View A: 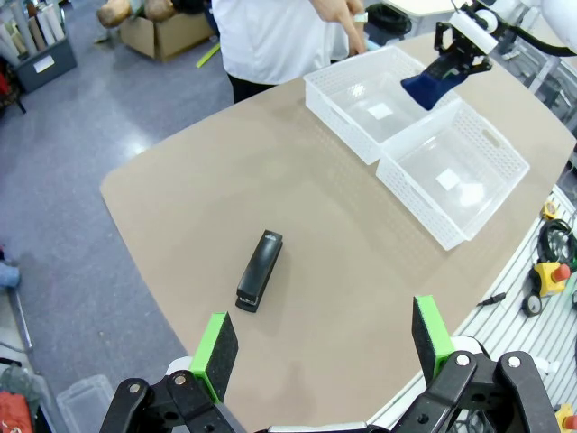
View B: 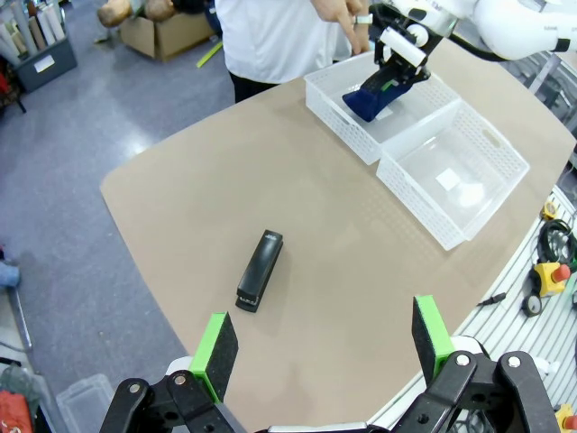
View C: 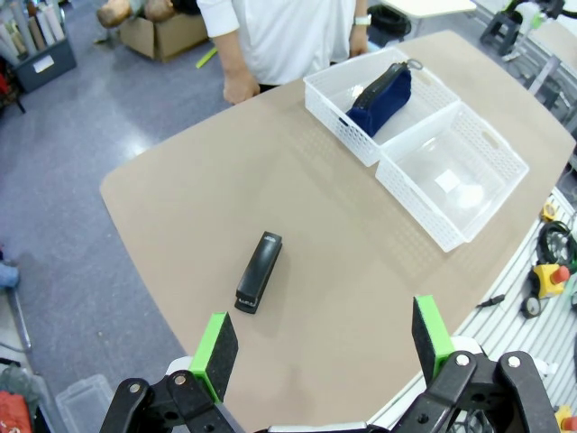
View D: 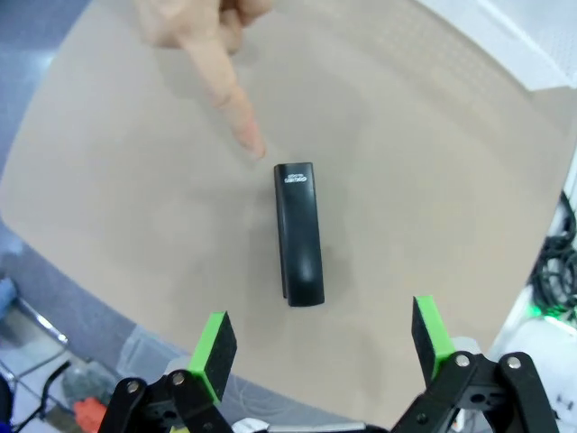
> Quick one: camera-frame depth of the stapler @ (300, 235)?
9.7 inches.
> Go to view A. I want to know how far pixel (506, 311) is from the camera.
Its depth is about 24.6 inches.
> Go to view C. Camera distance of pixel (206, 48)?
Looks like 85.7 inches.
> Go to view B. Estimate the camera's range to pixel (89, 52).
Around 86.4 inches.
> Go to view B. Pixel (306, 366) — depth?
Pixel (306, 366) sits about 17.1 inches away.
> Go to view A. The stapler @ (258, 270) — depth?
Close to 17.5 inches.
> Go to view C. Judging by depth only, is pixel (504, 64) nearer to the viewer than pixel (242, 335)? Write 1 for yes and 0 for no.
0
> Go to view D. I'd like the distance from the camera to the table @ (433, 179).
I'd estimate 11.7 inches.
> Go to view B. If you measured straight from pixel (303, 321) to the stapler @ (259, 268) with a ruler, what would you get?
Somewhere around 4.0 inches.
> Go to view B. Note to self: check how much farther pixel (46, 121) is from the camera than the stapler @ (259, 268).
53.3 inches behind.
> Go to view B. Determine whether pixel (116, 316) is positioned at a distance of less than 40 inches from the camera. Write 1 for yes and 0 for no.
0
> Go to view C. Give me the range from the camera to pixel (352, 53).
Approximately 36.0 inches.
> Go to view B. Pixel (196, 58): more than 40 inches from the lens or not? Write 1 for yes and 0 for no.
1
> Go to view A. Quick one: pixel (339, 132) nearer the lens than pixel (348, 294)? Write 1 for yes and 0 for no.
0
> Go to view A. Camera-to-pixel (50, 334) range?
It's roughly 46.9 inches from the lens.
